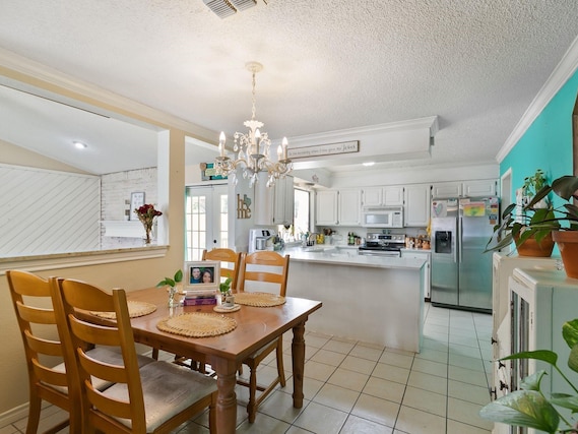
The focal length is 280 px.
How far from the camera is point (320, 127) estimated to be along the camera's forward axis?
3193 mm

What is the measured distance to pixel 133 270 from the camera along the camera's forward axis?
2.59 meters

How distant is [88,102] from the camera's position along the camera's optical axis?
7.56ft

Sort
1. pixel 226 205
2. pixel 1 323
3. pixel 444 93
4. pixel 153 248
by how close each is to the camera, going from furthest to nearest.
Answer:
1. pixel 226 205
2. pixel 153 248
3. pixel 444 93
4. pixel 1 323

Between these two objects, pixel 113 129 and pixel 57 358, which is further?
pixel 113 129

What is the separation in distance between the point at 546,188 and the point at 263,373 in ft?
7.84

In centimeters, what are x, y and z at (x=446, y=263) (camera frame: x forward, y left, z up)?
(458, -259, -77)

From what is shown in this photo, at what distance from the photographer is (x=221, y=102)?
8.37 feet

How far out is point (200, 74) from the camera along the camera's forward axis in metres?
2.07

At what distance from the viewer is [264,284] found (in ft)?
12.4

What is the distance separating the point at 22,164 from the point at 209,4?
4877 mm

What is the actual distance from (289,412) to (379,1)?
2.51m

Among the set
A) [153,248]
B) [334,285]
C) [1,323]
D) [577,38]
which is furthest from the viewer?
[334,285]

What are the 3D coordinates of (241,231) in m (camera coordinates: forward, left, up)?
(3.91, 0.66, -0.20)

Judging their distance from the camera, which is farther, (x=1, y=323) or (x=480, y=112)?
(x=480, y=112)

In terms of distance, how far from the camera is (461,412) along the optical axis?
1967 mm

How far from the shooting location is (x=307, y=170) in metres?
4.98

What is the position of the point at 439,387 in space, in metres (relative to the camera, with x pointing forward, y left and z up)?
(2.26, -1.22, -1.38)

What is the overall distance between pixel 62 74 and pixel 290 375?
298cm

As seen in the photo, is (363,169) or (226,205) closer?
(226,205)

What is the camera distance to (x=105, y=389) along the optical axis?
1437 mm

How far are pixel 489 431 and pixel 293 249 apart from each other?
340 cm

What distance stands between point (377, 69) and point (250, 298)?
1.88 metres
